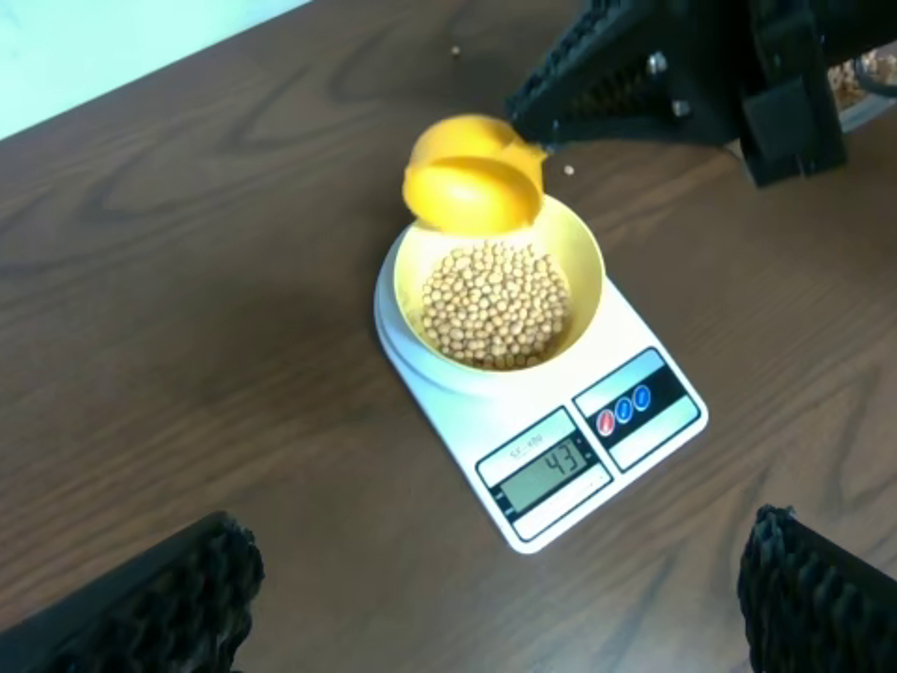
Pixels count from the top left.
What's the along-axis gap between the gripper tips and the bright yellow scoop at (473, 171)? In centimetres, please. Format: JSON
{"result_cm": 21.3}

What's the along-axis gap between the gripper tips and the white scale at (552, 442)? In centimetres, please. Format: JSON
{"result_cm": 23.7}

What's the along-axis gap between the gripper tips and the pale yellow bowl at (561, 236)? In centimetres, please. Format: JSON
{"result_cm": 29.2}

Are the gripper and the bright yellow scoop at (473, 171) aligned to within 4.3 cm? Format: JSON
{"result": true}

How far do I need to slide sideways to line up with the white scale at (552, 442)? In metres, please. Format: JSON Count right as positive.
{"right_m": 0.028}

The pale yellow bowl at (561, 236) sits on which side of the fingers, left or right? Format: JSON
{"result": "right"}

